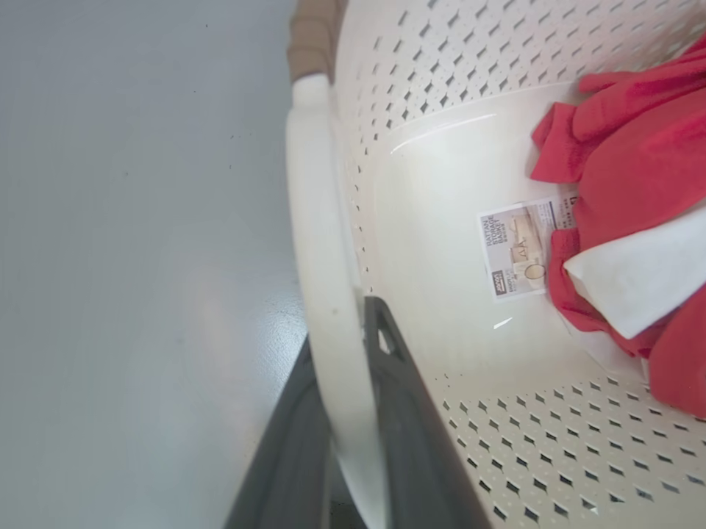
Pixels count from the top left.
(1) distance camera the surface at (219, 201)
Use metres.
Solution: 0.333m
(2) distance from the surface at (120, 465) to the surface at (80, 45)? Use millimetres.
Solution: 426mm
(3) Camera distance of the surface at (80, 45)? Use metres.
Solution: 0.346m
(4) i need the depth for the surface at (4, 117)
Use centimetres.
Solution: 34.5cm
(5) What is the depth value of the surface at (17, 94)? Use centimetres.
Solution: 34.5cm
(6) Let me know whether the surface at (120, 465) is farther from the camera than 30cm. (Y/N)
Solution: Y
